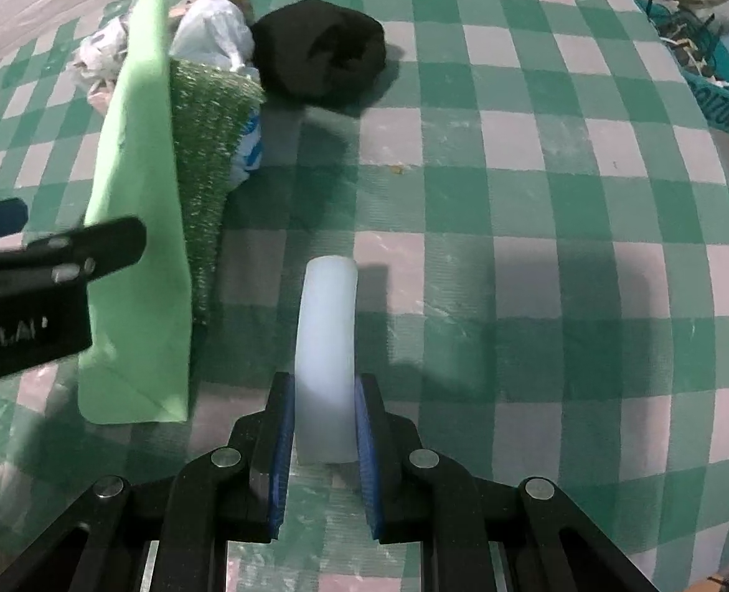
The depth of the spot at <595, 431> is 13 cm.
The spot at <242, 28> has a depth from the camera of 13 cm.
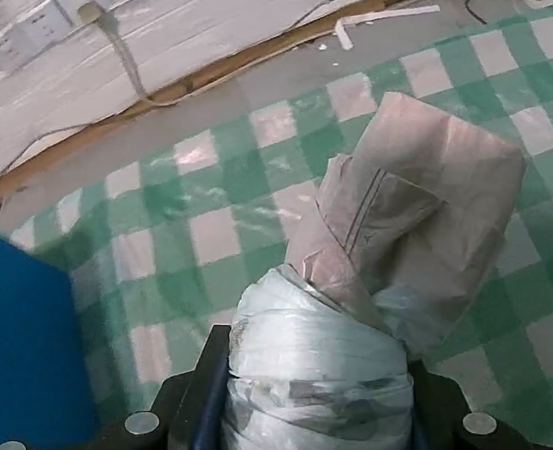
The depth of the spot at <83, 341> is 30 cm.
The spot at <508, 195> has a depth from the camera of 9 cm.
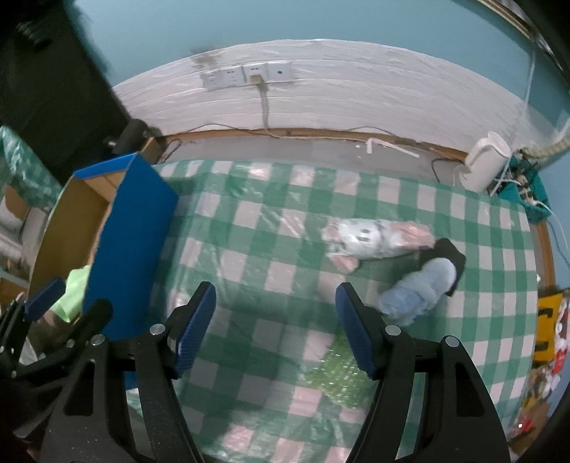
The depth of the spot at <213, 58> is 56 cm.
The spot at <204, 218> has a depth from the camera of 28 cm.
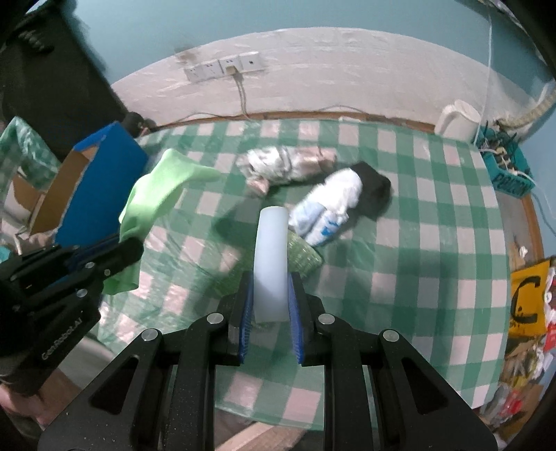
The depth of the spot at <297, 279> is 11 cm.
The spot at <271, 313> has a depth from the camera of 11 cm.
